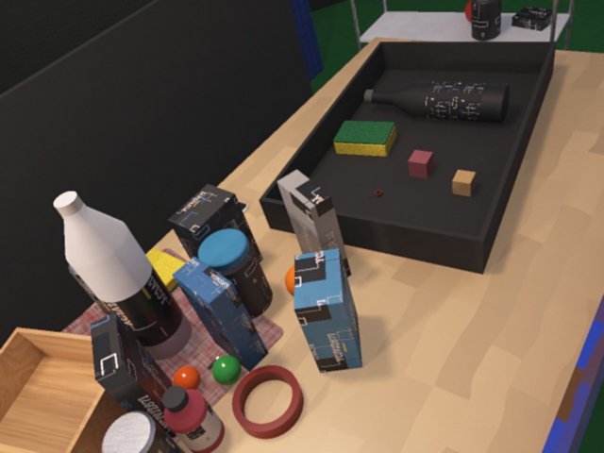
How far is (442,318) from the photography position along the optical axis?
0.751m

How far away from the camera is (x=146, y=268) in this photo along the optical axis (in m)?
0.727

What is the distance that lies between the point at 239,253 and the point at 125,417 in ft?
0.859

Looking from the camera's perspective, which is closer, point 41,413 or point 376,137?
point 41,413

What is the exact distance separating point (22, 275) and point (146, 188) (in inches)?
14.28

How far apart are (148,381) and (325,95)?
865 millimetres

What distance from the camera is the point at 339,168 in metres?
1.061

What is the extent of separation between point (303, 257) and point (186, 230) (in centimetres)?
21.0

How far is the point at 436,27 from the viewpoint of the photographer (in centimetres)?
156.4

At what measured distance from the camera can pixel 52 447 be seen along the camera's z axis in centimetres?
74.6

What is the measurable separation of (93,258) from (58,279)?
63.7cm

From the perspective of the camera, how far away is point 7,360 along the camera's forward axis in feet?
2.659

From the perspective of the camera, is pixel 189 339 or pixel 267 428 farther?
pixel 189 339

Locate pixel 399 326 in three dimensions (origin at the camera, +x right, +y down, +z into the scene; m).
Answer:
(0.146, 0.149, 0.759)

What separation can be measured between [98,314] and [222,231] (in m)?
0.319

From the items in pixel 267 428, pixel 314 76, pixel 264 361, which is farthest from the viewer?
pixel 314 76

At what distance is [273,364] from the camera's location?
0.763 meters

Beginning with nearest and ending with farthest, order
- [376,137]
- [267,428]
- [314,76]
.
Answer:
1. [267,428]
2. [376,137]
3. [314,76]

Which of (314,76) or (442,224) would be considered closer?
(442,224)

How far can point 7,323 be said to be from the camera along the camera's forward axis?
1137 mm

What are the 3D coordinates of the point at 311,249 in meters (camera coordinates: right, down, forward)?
(0.016, 0.038, 0.828)

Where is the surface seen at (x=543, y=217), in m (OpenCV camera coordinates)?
(0.399, -0.015, 0.842)

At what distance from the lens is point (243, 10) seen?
4.703 feet
